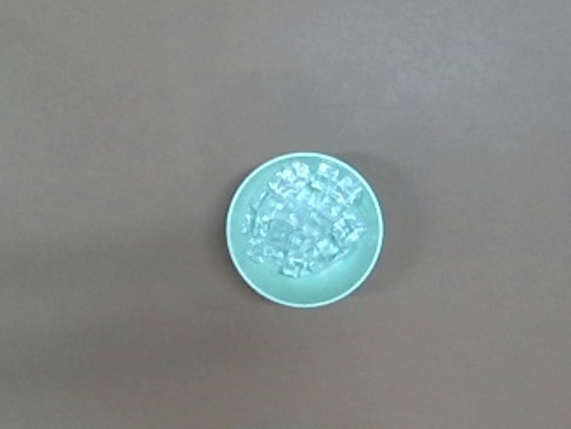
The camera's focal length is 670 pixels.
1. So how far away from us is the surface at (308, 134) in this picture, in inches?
24.4 in.
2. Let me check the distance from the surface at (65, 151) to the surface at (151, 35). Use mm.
134 mm.
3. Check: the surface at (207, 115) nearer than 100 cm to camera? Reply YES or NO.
YES.
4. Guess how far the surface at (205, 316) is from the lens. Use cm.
64.5 cm.
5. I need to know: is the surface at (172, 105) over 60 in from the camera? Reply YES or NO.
NO.
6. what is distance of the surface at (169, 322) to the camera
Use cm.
64.6 cm.
